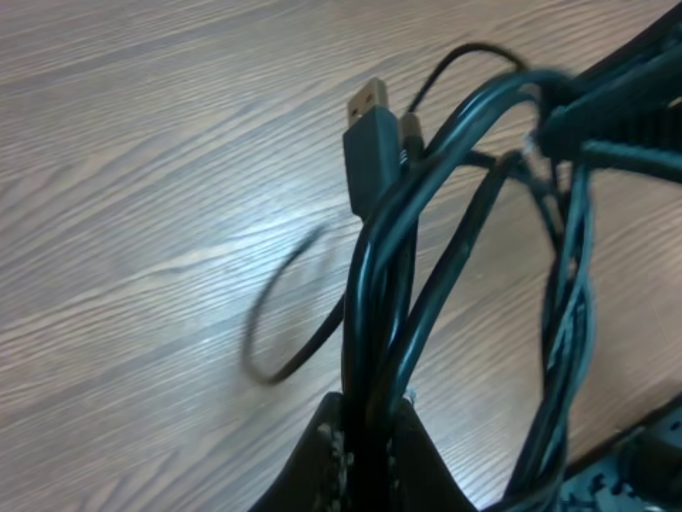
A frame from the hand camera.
Q: How far away does pixel x=209, y=30 sit from the point where this was shot?
A. 34.7 inches
B. 19.2 inches
A: B.
Q: What's the distance to pixel x=665, y=309 from the camera position?
A. 9.4 inches
B. 20.5 inches
A: B.
Q: need distance pixel x=665, y=309 to pixel x=432, y=226
A. 12.1 inches
B. 79.3 inches
C. 22.6 inches
D. 42.3 inches
A: A.
Q: is pixel x=529, y=212 further away than 12 inches from cam
A. No
B. Yes
A: B.
Q: Which of these two is further from the camera: pixel x=401, y=414, pixel x=67, y=394?
A. pixel x=67, y=394
B. pixel x=401, y=414
A: A.
Q: I want to know how far pixel x=499, y=438 is from the camera.
A. 36.0 inches
B. 18.7 inches
A: B.
Q: Would pixel x=432, y=226 be more than 10 inches from the camera in this shot?
A. No
B. Yes
A: B.
